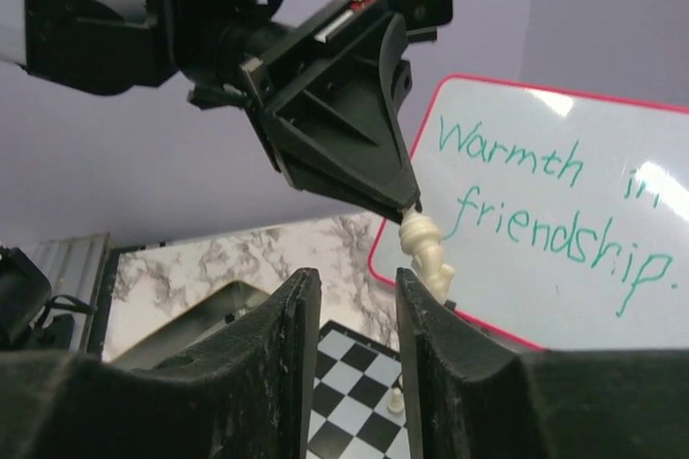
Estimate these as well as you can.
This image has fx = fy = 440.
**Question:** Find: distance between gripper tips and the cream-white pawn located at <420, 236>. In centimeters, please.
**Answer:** About 3.6cm straight-line.

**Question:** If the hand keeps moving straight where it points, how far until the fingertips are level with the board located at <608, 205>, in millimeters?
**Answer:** 236mm.

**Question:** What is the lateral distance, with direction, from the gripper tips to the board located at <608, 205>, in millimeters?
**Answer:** Just about 265mm right.

